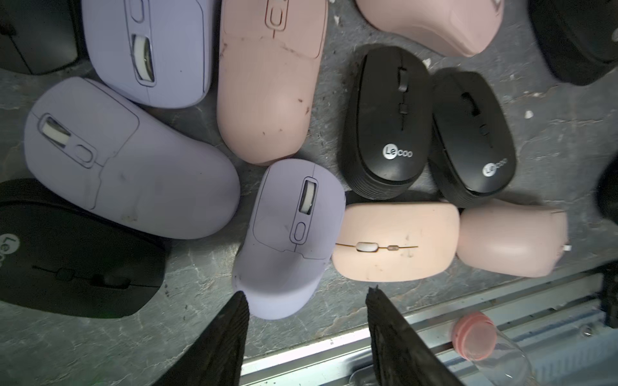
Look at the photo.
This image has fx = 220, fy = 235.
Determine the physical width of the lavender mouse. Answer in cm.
5.4
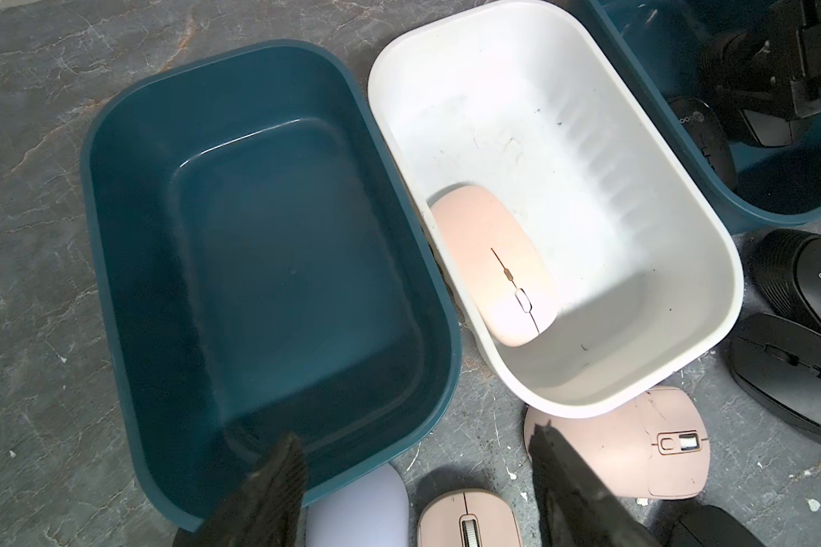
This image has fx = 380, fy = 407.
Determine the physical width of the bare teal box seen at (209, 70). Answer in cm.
16.6
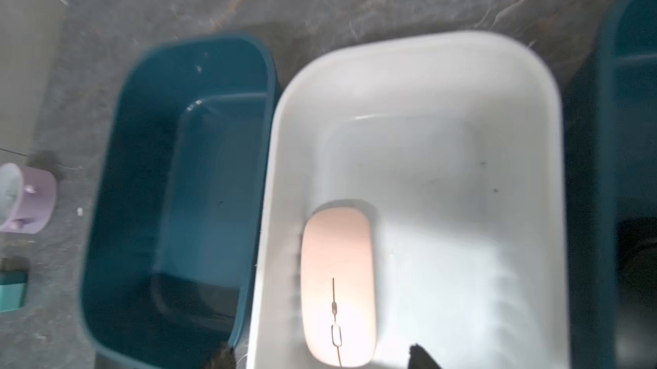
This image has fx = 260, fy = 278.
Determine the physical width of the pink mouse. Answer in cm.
5.3
